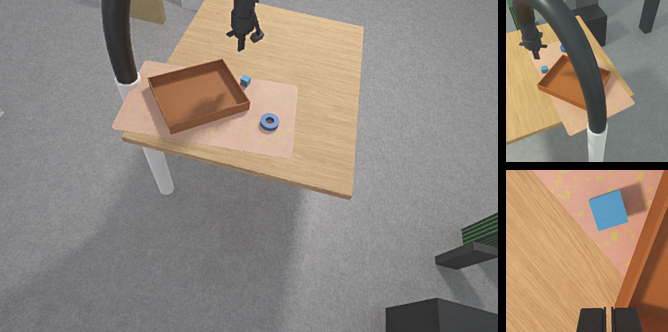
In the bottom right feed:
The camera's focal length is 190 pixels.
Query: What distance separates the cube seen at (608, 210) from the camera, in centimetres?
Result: 18.0 cm.
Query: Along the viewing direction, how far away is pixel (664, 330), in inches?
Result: 8.8 in.
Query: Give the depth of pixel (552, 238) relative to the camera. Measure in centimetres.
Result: 22.9 cm.
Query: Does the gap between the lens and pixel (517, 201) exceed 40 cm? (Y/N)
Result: N.
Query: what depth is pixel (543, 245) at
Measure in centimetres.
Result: 23.3 cm.
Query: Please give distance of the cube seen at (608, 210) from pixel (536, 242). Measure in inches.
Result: 3.9 in.
